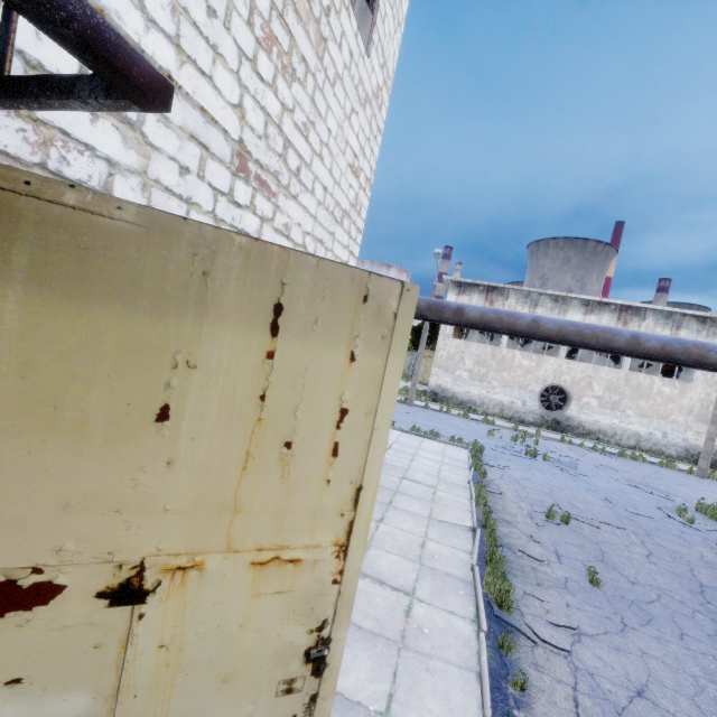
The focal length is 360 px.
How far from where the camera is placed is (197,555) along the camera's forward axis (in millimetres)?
2012

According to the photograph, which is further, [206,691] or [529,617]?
[529,617]

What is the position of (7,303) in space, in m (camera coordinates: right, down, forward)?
(-1.53, -0.24, 1.56)

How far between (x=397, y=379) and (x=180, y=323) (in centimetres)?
132

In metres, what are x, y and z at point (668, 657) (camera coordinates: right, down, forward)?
(4.78, 4.60, 5.53)

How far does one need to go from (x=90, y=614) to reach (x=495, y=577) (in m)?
6.31

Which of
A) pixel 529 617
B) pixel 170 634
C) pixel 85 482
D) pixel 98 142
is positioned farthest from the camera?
pixel 529 617

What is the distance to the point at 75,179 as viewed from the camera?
7.34 feet

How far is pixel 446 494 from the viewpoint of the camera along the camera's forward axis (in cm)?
1026

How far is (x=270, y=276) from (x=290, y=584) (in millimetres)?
1897

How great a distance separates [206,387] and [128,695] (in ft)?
5.74

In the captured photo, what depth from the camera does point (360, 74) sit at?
5.76 meters

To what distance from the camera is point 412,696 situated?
13.3ft

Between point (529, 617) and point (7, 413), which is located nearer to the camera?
point (7, 413)

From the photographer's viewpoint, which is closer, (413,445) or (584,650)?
(584,650)

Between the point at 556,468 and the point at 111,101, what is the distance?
18.3 meters

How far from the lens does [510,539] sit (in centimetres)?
832

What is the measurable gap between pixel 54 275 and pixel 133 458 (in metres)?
0.94

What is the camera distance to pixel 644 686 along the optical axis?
488cm

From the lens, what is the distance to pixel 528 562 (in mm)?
7449

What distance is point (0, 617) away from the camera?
5.56 ft

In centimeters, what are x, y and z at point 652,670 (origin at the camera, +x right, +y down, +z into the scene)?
(426, 452, 519)

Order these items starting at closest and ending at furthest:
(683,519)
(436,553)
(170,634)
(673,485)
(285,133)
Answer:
(170,634), (285,133), (436,553), (683,519), (673,485)
